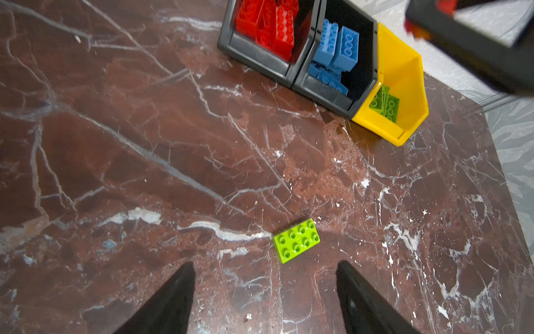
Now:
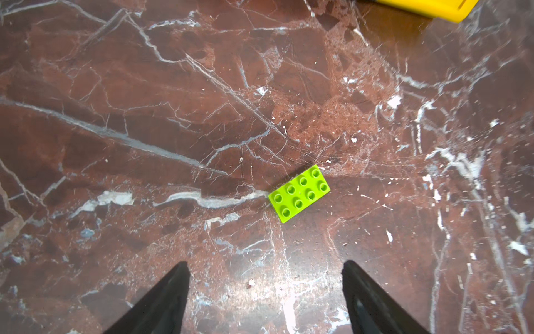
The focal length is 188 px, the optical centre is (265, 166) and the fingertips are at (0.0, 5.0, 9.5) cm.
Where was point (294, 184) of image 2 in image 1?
[295, 231]
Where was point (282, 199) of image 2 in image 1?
[286, 242]
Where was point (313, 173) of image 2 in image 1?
[310, 225]
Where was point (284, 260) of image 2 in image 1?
[278, 298]
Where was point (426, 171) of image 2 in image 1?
[384, 239]
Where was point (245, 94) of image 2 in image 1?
[266, 153]
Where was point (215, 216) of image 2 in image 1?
[228, 248]
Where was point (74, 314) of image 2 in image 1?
[70, 330]
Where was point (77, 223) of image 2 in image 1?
[102, 233]
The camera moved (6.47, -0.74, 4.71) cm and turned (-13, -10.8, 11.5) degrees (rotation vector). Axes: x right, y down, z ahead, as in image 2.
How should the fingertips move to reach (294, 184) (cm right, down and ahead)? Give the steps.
In image 1: (295, 231)
Lens distortion: small
With the camera's turn undone = (295, 231) rotated by (13, 10.8, -11.5) degrees = (339, 178)
Disparity in x = 339 - 294 = 45 px
Pixels from centre = 339 - 265 = 74 px
Depth = (focal length * move right - pixels from centre * move ahead) / disparity = (188 * 6.47 - 74 * 4.71) / 45 = (1216.36 - 348.54) / 45 = 867.82 / 45 = 19.3 cm
Right of the camera = (x - centre x) * depth / focal length = (294 - 265) * 19.3 / 188 = 3.0 cm
Down from the camera = (y - centre y) * depth / focal length = (184 - 166) * 19.3 / 188 = 1.8 cm
From the fingertips = (right, down, depth) - fingertips = (3.0, 1.8, 19.3) - (0.0, 5.0, 9.5) = (3.0, -3.2, 9.8) cm
If I closed now, would that point be between the fingertips? no
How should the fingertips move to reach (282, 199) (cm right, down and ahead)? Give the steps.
In image 1: (286, 242)
Lens distortion: small
With the camera's turn undone = (286, 242) rotated by (13, 10.8, -11.5) degrees = (331, 189)
Disparity in x = 331 - 282 = 49 px
Pixels from centre = 331 - 265 = 66 px
Depth = (focal length * move right - pixels from centre * move ahead) / disparity = (188 * 6.47 - 66 * 4.71) / 49 = (1216.36 - 310.86) / 49 = 905.5 / 49 = 18.5 cm
Right of the camera ~ 1.7 cm
Down from the camera ~ 3.1 cm
From the fingertips = (right, down, depth) - fingertips = (1.7, 3.1, 18.5) - (0.0, 5.0, 9.5) = (1.7, -1.9, 9.0) cm
If I closed now, would that point be between the fingertips? no
